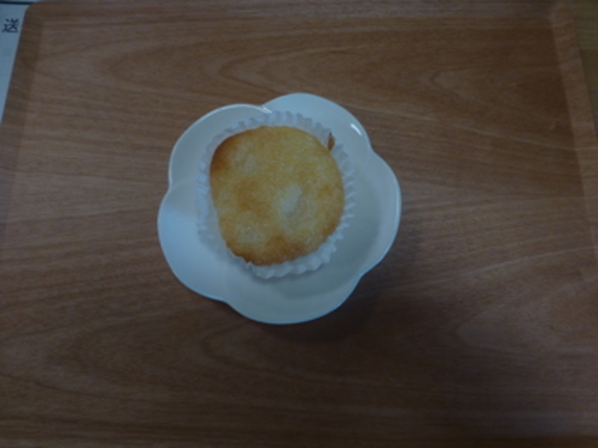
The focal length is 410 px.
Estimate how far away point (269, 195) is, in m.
0.20
